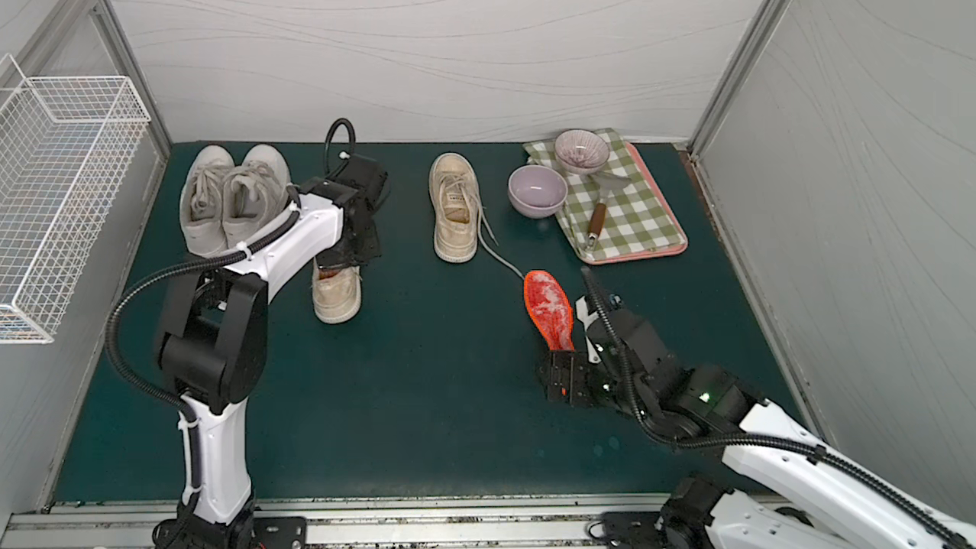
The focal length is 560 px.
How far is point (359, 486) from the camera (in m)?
0.808
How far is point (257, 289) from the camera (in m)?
0.516
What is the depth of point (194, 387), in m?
0.530
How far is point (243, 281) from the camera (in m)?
0.520
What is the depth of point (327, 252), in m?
0.684
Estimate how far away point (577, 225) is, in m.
1.096
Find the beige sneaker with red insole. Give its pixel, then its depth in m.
(453, 177), 1.079 m
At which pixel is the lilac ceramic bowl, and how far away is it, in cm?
(535, 190), 112.5 cm
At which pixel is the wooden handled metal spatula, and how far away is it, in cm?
(608, 185), 113.6 cm
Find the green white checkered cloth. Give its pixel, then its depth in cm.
(624, 224), 109.6 cm
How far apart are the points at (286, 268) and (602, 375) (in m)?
0.376
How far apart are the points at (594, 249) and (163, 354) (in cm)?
77.9
